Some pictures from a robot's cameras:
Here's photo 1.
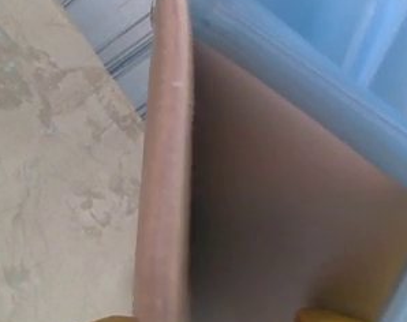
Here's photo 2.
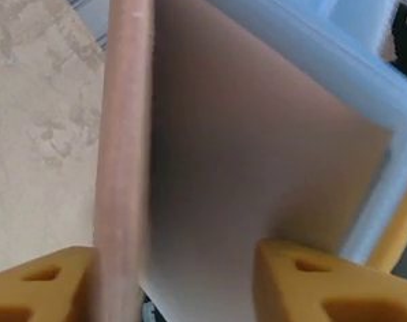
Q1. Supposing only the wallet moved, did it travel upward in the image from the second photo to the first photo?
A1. No

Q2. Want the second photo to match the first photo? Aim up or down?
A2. Up

